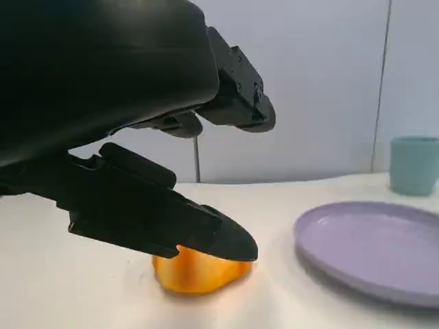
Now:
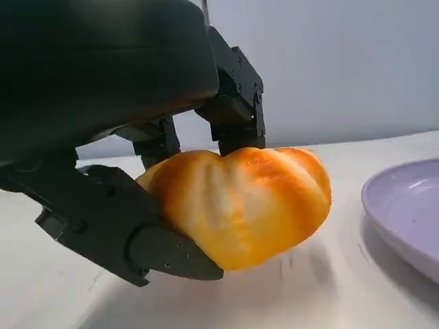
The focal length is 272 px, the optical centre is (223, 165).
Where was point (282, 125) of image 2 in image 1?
[250, 165]
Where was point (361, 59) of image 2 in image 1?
[307, 119]
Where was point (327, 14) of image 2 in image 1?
[284, 87]
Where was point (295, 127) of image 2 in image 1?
[260, 166]
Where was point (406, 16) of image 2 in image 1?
[336, 92]
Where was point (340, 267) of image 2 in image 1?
[292, 269]
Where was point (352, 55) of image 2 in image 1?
[301, 117]
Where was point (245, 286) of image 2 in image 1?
[240, 281]
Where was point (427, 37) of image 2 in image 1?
[351, 107]
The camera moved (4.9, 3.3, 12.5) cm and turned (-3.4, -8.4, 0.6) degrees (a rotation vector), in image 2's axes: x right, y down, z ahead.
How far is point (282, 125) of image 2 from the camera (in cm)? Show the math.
Same point in image 1: (250, 165)
Lens distortion: small
With the camera's turn undone = (250, 165) rotated by (3.4, 8.4, -0.6) degrees = (291, 148)
Disparity in y = 148 - 125 = 23 px
Pixels from centre = 148 - 165 = -17 px
Depth = (focal length * move down - pixels from centre * move ahead) / disparity = (272 * 3.3 - (-17) * 12.5) / 23 = (897.6 - (-212.5)) / 23 = 1110.1 / 23 = 48.3 cm
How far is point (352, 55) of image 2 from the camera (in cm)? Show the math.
Same point in image 1: (301, 117)
Lens distortion: small
With the camera's turn undone = (301, 117) rotated by (3.4, 8.4, -0.6) degrees = (347, 96)
Disparity in y = 96 - 55 = 41 px
Pixels from centre = 96 - 165 = -69 px
Depth = (focal length * move down - pixels from centre * move ahead) / disparity = (272 * 3.3 - (-69) * 12.5) / 41 = (897.6 - (-862.5)) / 41 = 1760.1 / 41 = 42.9 cm
